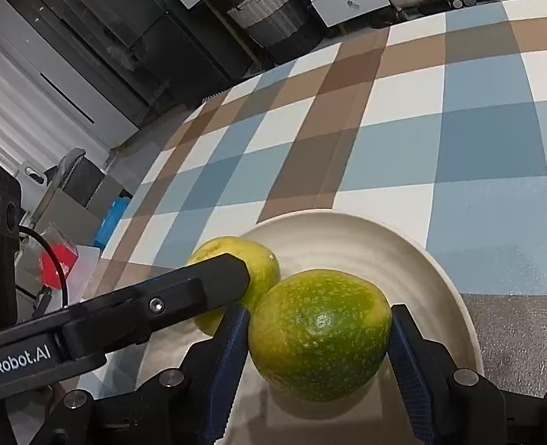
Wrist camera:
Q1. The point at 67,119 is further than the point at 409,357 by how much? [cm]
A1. 291 centimeters.

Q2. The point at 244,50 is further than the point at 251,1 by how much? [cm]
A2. 46 centimeters.

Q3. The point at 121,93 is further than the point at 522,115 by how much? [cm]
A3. 241 centimeters.

